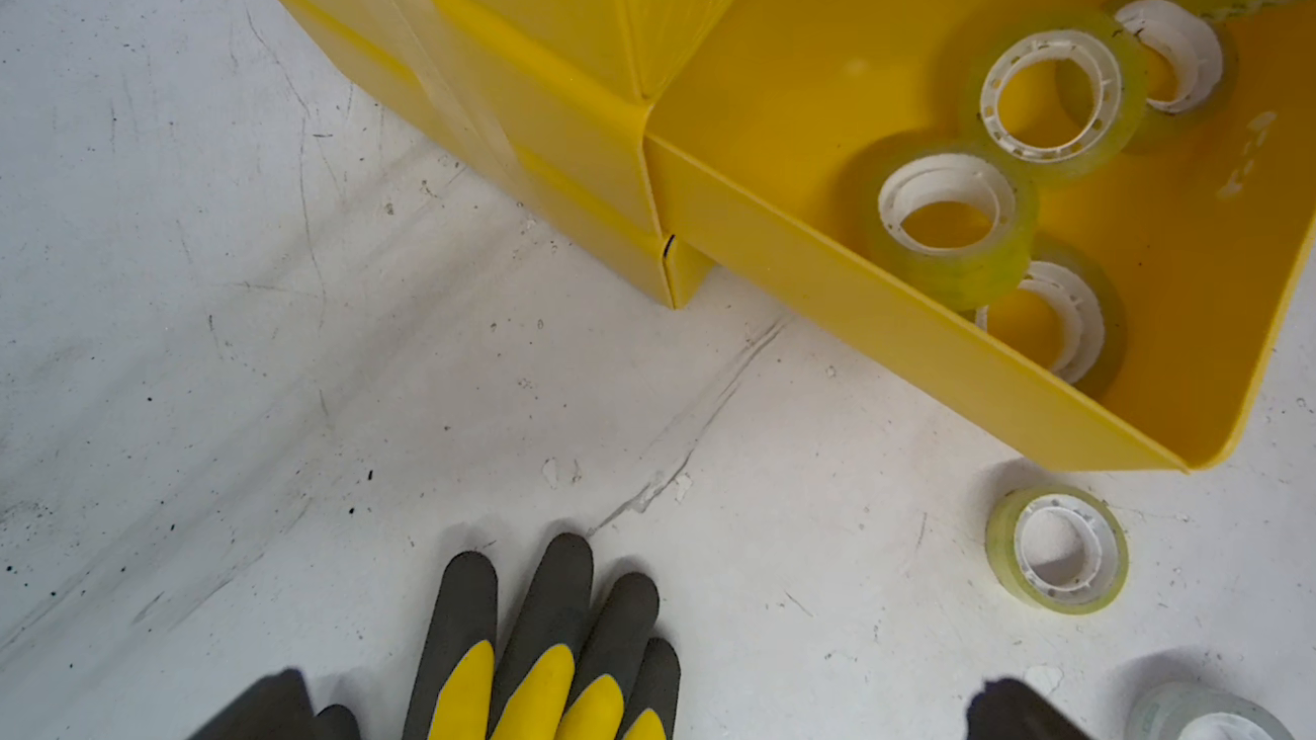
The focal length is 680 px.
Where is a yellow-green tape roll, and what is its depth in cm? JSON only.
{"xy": [1071, 581], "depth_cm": 25.1}
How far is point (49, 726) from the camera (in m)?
0.283
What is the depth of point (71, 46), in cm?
37.3
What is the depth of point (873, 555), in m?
0.267
